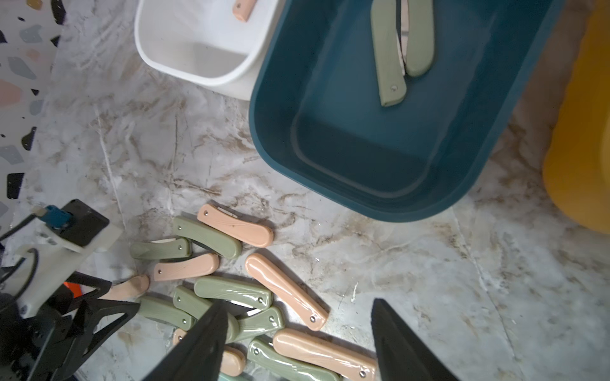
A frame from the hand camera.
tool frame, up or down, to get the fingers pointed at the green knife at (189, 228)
Down.
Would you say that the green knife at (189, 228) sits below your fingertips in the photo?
No.
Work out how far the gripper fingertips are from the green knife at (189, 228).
About 21.0 cm.
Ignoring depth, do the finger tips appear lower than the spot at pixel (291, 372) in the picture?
No.
